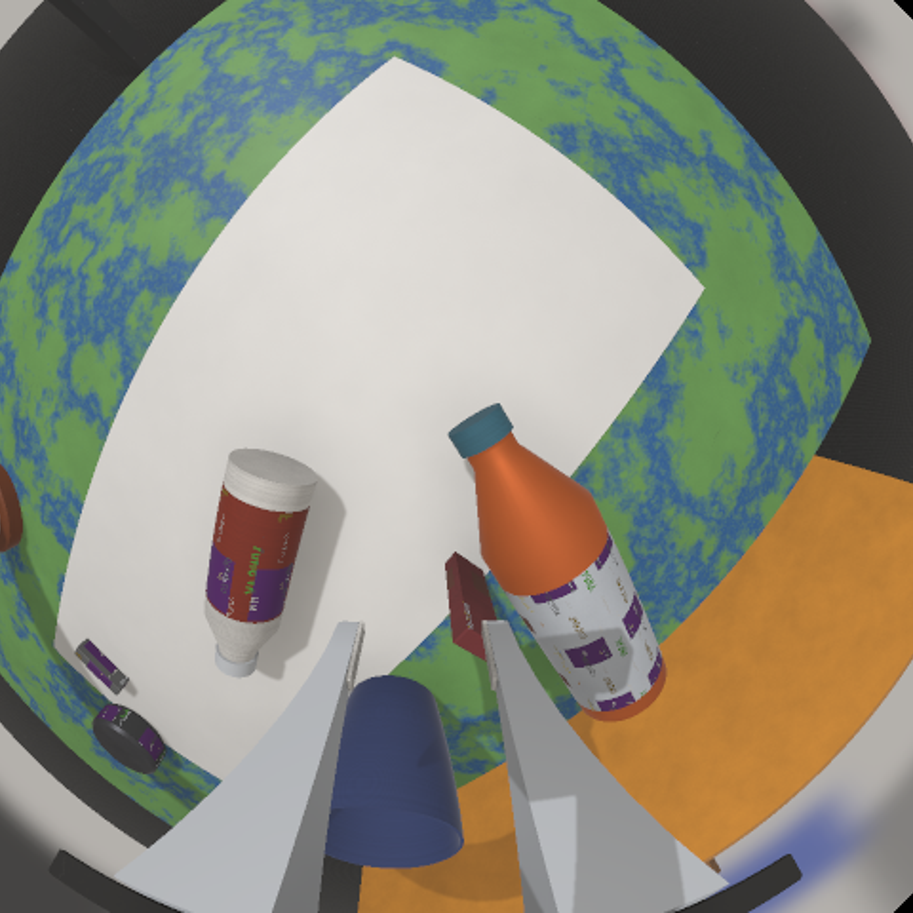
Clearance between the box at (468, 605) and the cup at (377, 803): 82 mm
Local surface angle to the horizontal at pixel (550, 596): 22°
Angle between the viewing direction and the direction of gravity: 11°
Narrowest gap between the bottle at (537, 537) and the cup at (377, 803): 86 mm
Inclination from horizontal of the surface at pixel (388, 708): 82°
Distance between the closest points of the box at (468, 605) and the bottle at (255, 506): 86 mm
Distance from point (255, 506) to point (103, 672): 289 mm
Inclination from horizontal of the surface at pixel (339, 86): 1°
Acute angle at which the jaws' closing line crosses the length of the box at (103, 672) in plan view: 44°
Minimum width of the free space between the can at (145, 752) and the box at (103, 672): 37 mm
